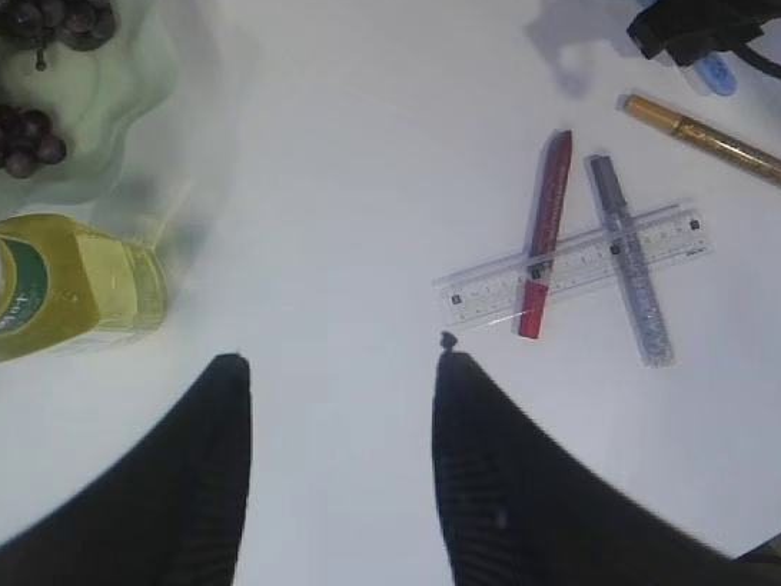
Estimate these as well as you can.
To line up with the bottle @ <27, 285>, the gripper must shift left.
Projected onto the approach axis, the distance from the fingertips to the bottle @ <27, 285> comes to 0.15 m.
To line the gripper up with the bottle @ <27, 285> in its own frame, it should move 0.12 m to the left and 0.05 m down.
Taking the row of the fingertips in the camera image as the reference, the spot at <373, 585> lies below it.
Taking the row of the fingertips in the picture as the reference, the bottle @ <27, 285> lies above it.
